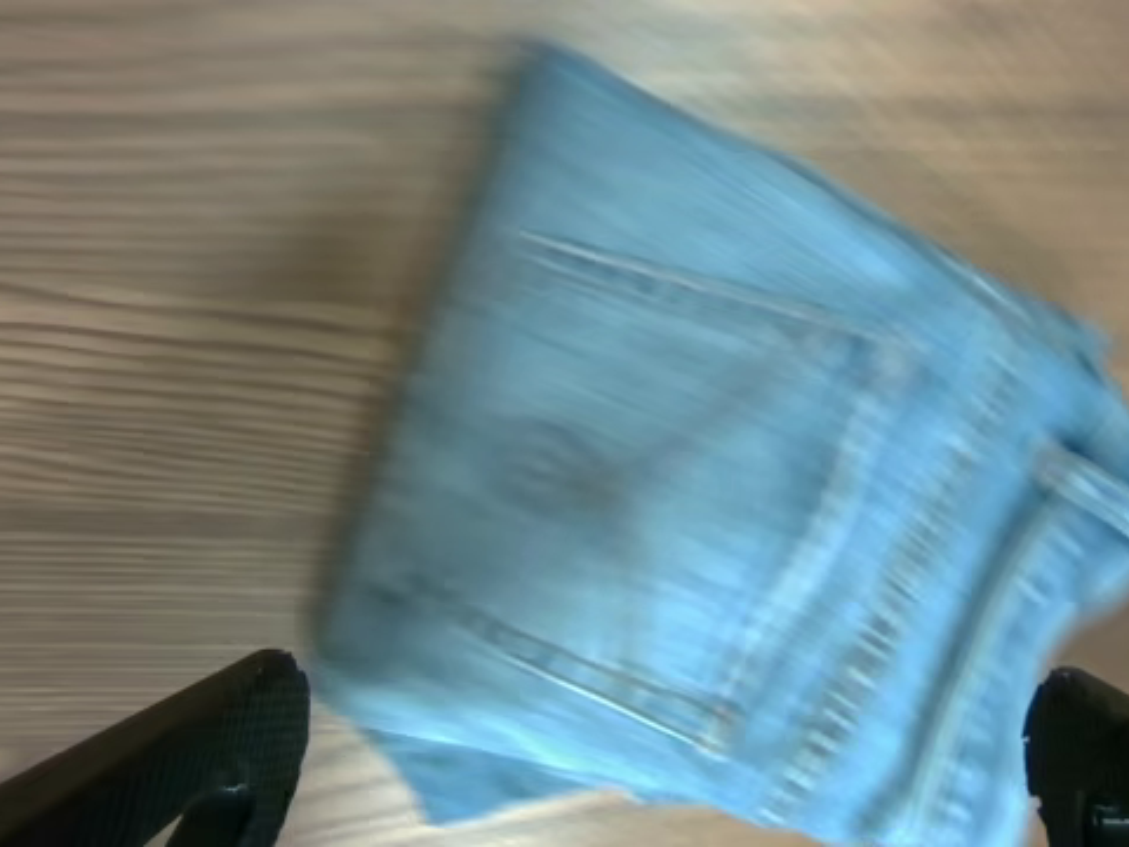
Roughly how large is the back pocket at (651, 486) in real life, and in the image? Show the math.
Actual size: about 14.3 cm
Opposite edges: (408, 395), (833, 555)
Apparent size = sqrt((833 - 408)^2 + (555 - 395)^2) = 454 px
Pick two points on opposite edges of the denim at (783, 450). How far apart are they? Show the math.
Actual size: about 20.7 cm
Opposite edges: (618, 786), (895, 225)
Apparent size = sqrt((895 - 618)^2 + (786 - 225)^2) = 626 px
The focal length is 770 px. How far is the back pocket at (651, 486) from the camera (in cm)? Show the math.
Distance from the camera = focal length * actual size / apparent size = 770 * 14.3 / 454 = 24.3 cm
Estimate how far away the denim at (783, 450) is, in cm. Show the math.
Distance from the camera = focal length * actual size / apparent size = 770 * 20.7 / 626 = 25.5 cm
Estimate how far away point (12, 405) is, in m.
0.232
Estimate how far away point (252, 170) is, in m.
0.226
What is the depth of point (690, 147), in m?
0.210
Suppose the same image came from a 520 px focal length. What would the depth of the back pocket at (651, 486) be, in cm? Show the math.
Distance from the camera = focal length * actual size / apparent size = 520 * 14.3 / 454 = 16.4 cm
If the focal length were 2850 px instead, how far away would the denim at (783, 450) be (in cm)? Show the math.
Distance from the camera = focal length * actual size / apparent size = 2850 * 20.7 / 626 = 94.2 cm
